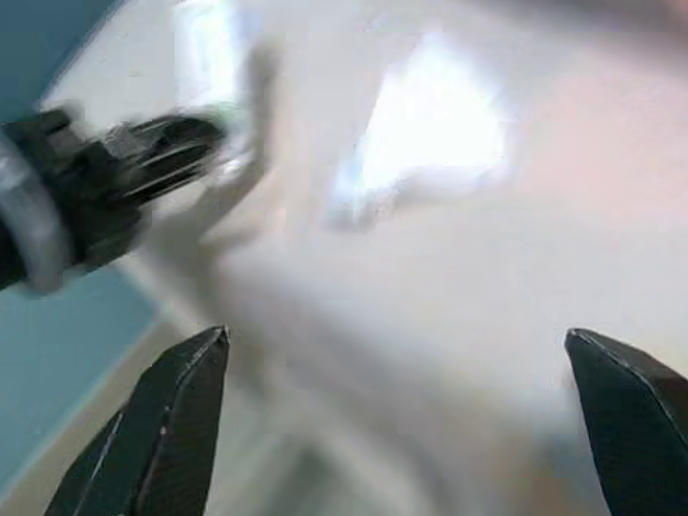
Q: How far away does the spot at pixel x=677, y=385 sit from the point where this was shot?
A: 0.083 metres.
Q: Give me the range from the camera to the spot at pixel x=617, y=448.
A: 0.088 metres.
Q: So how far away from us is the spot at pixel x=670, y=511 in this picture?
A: 0.074 metres.
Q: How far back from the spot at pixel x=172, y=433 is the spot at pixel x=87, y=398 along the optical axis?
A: 0.802 metres.
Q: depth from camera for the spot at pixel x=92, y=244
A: 0.209 metres.
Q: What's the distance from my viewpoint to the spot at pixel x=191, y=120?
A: 0.247 metres.
